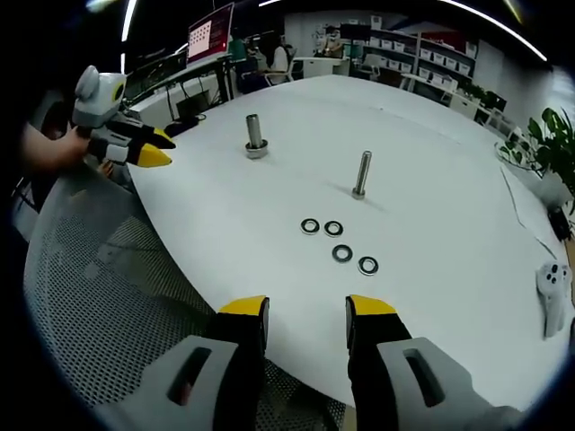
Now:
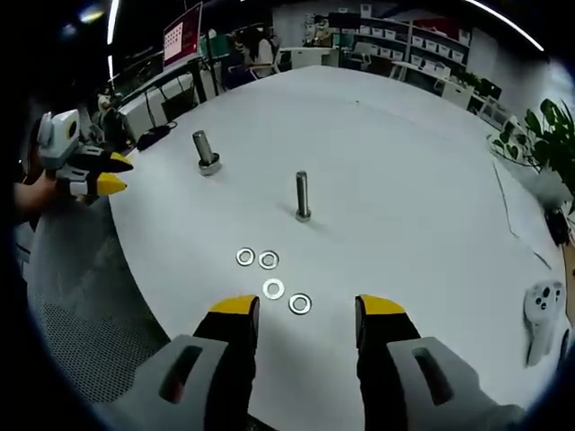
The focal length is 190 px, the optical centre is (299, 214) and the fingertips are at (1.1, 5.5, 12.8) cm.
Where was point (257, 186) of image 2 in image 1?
[309, 169]
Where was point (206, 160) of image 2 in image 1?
[254, 143]
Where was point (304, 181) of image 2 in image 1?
[368, 161]
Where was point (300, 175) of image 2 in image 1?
[367, 154]
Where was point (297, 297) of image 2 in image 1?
[365, 260]
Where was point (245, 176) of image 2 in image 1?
[295, 161]
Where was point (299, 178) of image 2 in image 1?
[366, 156]
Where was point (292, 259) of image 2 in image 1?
[356, 228]
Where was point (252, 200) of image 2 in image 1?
[307, 180]
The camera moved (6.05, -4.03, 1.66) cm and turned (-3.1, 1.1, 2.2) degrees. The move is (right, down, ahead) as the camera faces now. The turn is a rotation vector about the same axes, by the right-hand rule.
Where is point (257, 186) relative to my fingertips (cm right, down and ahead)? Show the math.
Same point in image 1: (309, 169)
Lens distortion: small
Without the rotation = (309, 169) rotated by (3.1, -1.1, -2.2) degrees = (304, 158)
Shift in x = 304 - 257 = 47 px
Pixels from centre = 304 - 299 = 5 px
Depth = (focal length * move right - pixels from centre * move ahead) / shift = (190 * 6.05 - 5 * 1.66) / 47 = (1149.5 - 8.3) / 47 = 1141.2 / 47 = 24.3 cm
Right of the camera ~ -5.5 cm
Down from the camera ~ -3.7 cm
Offset = (right, down, depth) - fingertips = (-5.5, -3.7, 24.3) - (1.1, 5.5, 12.8) = (-6.6, -9.2, 11.5) cm
Would closing now pinch that exact spot? no
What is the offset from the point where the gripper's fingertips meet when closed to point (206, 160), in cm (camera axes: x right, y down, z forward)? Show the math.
Same point in image 1: (254, 143)
Lens distortion: too large to triangulate
Depth ~ 24.7 cm
Right of the camera ~ -13.8 cm
Down from the camera ~ -8.0 cm
Offset = (right, down, depth) - fingertips = (-13.8, -8.0, 24.7) - (1.1, 5.5, 12.8) = (-14.9, -13.5, 11.9) cm
Would closing now pinch that exact spot? no
